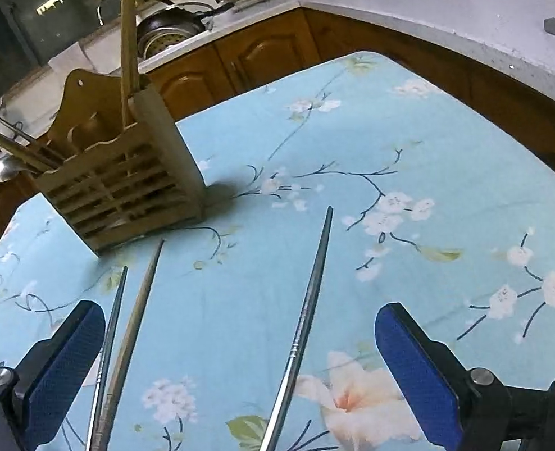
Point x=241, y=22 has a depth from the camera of 1002 mm.
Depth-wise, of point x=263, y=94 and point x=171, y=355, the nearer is point x=171, y=355.
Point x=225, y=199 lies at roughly 322 mm from the camera.
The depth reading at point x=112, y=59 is 1388 mm.
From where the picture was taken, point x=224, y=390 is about 181 mm away.
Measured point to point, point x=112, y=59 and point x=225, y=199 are 1510 mm apart.
